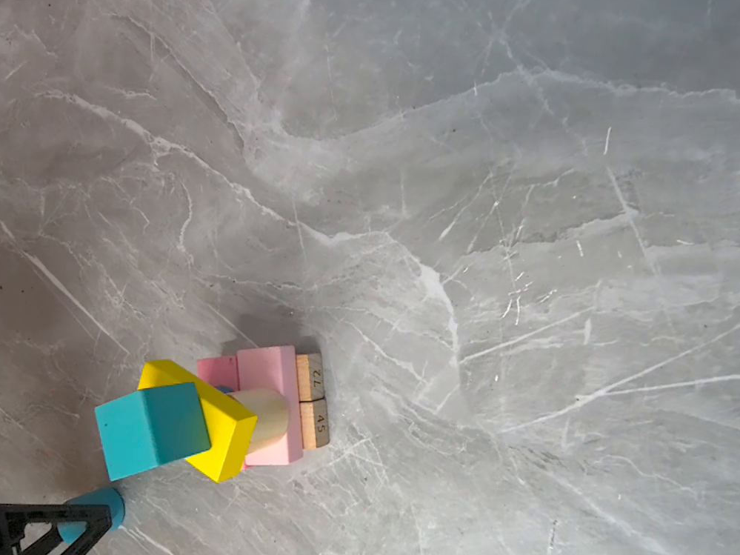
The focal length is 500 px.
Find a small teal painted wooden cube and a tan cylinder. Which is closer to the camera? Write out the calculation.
Small teal painted wooden cube: at (150, 423), depth ≈ 20.3 cm
Tan cylinder: at (264, 401), depth ≈ 25.4 cm
Comparison: 20.3 < 25.4
Answer: small teal painted wooden cube
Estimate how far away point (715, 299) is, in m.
0.22
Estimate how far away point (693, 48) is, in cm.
21.9
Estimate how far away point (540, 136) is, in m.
0.24
